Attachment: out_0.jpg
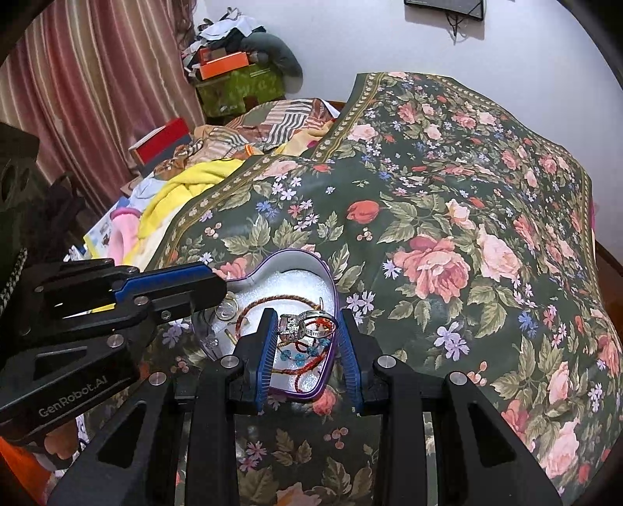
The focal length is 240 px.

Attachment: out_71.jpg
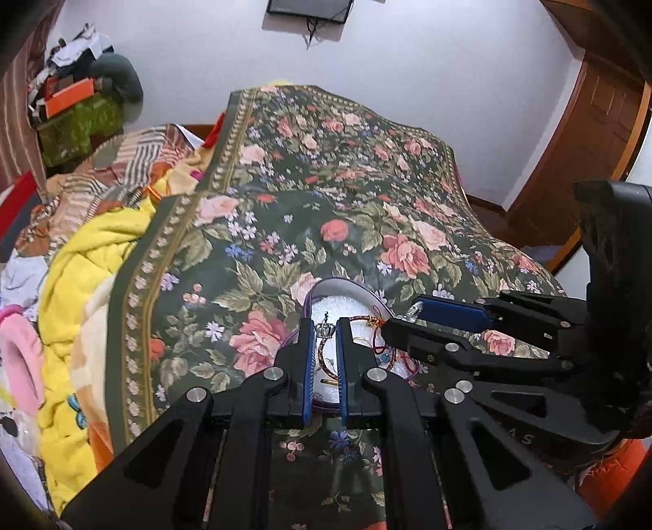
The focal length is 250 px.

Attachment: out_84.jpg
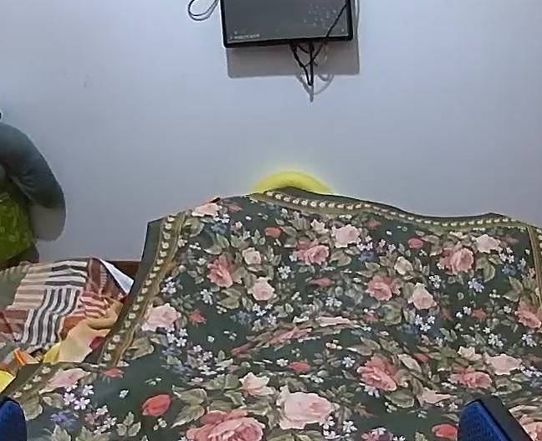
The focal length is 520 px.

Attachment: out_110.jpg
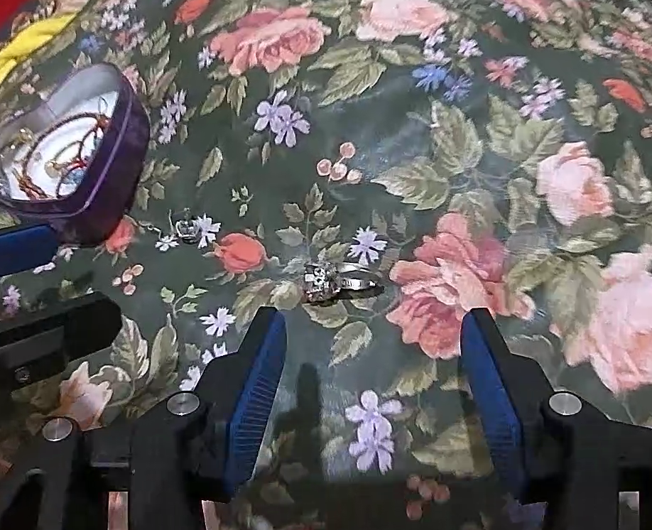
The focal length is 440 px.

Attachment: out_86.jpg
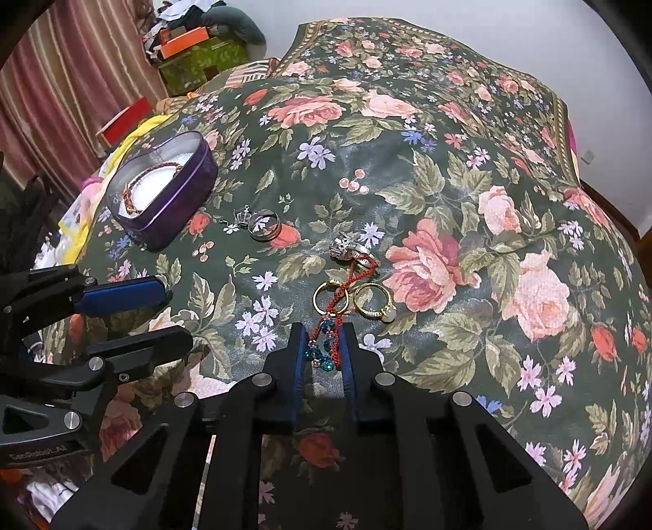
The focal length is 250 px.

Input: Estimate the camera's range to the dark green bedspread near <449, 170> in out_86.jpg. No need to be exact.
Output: 14 centimetres
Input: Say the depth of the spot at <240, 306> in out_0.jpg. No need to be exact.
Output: 15 centimetres
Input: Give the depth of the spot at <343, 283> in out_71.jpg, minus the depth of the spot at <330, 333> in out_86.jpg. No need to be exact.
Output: 7 centimetres
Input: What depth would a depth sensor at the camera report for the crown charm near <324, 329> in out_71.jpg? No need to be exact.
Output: 17 centimetres
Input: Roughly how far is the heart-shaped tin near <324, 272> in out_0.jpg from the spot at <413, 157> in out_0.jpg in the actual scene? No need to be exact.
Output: 35 centimetres
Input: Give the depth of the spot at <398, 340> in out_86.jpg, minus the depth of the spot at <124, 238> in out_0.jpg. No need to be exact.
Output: -32 centimetres
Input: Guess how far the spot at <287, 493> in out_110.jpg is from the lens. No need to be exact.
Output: 13 centimetres
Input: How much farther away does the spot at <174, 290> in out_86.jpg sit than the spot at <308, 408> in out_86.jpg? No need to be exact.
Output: 3 centimetres
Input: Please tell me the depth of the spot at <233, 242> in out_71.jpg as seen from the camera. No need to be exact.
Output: 21 centimetres
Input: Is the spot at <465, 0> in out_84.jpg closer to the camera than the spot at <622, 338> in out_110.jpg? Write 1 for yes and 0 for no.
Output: 0
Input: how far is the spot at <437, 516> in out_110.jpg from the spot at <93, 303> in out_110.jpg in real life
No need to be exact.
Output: 11 centimetres
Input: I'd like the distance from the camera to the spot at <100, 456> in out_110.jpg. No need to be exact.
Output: 7 centimetres
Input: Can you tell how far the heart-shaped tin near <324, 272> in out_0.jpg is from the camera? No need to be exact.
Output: 16 centimetres
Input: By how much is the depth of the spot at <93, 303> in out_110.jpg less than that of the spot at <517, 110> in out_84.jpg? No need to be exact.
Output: 132 centimetres
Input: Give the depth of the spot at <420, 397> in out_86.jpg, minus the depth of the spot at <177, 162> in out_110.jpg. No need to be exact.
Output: -13 centimetres
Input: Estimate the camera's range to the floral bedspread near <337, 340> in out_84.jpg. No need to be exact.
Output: 58 centimetres
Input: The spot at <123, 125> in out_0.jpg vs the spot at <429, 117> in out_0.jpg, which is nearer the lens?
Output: the spot at <429, 117> in out_0.jpg
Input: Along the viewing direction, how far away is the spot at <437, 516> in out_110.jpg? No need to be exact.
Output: 11 centimetres
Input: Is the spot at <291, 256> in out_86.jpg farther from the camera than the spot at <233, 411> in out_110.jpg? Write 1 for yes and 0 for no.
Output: 1
